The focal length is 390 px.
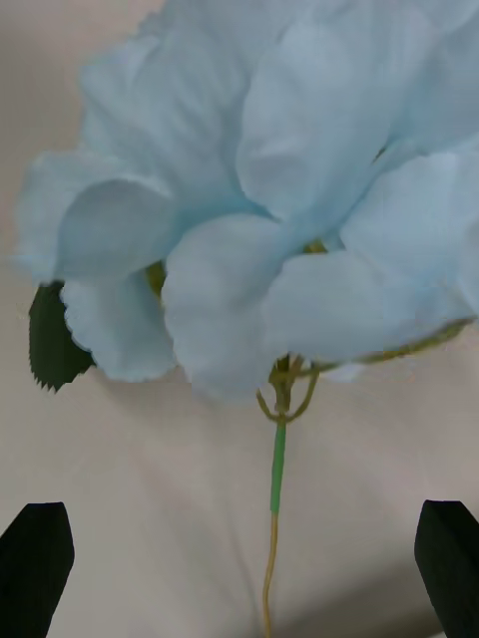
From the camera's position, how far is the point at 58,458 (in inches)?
8.64

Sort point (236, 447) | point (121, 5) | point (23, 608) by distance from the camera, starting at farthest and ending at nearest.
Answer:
point (236, 447), point (121, 5), point (23, 608)

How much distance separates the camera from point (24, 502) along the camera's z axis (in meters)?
0.233

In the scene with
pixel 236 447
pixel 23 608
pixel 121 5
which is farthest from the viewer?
pixel 236 447

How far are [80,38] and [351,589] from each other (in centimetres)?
29.3

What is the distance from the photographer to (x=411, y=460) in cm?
18.1

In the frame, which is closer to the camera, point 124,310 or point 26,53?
point 124,310

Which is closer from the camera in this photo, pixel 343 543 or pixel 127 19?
pixel 127 19

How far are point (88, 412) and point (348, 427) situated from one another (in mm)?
133

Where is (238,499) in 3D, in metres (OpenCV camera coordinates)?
(0.002, 0.094, 0.204)

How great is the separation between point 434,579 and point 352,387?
0.095 metres

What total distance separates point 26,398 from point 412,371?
19.7 cm

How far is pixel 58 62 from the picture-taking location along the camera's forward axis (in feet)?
0.544

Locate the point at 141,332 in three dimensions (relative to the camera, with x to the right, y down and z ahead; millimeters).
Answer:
(-20, 3, 83)

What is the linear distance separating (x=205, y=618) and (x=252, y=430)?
5.15 inches

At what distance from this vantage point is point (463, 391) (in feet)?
0.554

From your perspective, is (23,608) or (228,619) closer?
(23,608)

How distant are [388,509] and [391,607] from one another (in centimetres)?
6.0

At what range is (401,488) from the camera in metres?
0.186

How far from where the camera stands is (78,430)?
212 millimetres

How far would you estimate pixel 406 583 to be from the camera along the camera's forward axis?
198 mm

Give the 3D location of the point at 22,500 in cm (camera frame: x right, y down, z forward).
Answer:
(-12.7, 10.9, 23.3)

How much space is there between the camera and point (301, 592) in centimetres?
21.2
